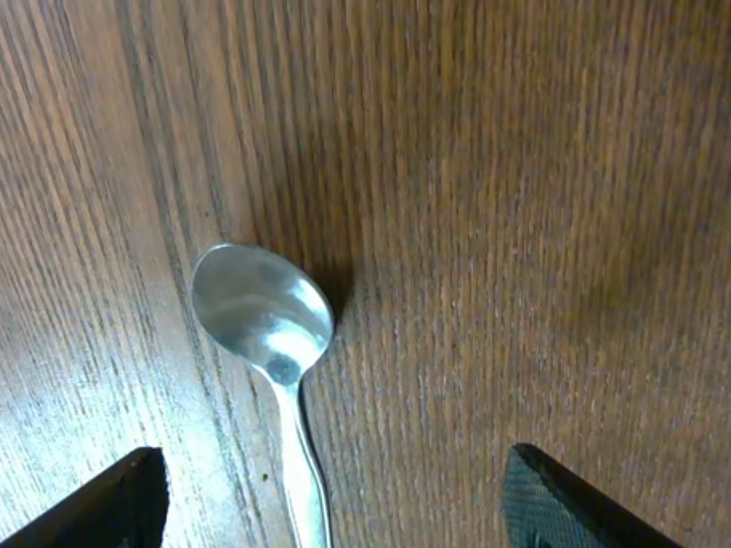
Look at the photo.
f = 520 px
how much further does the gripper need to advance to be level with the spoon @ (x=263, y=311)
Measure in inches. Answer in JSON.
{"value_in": 0.9}

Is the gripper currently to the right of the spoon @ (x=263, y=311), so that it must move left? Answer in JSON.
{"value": true}

